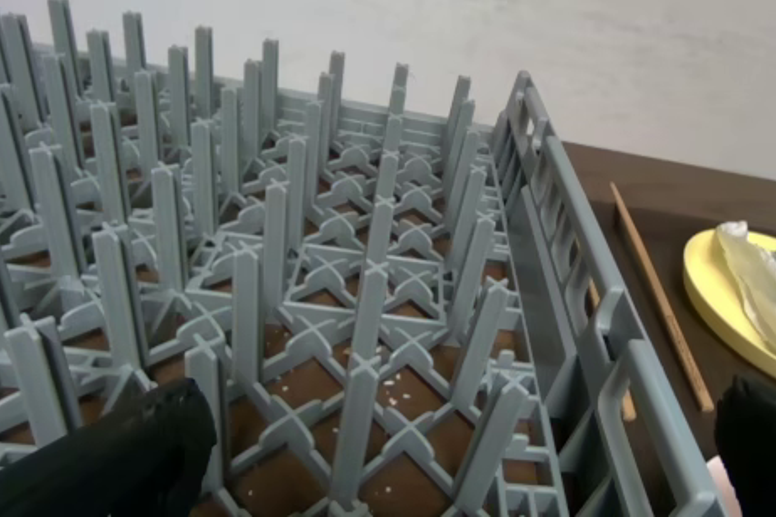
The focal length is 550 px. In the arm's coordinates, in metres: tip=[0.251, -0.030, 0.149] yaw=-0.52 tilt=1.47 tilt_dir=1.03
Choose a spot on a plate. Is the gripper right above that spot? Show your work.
Plate: at (713, 291)
Going straight down, the gripper lands: below the picture
Offset right in the picture ≈ 0.240 m
Offset up in the picture ≈ 0.270 m
Picture right, in the arm's axes = (cos(yaw), sin(yaw)) = (cos(-0.52), sin(-0.52)) = (0.868, -0.497)
Picture up, in the arm's axes = (-sin(yaw), cos(yaw)) = (0.497, 0.868)
Move = offset right × picture right + offset up × picture up = 0.240 × (0.868, -0.497) + 0.270 × (0.497, 0.868) = (0.343, 0.115) m
Goal = tip + move = (0.251, -0.030) + (0.343, 0.115) = (0.594, 0.085) m
Length of the move = √(0.343² + 0.115²) = 0.362 m
Lined up (within 0.02 m)? 0.362 ≥ 0.02, so no
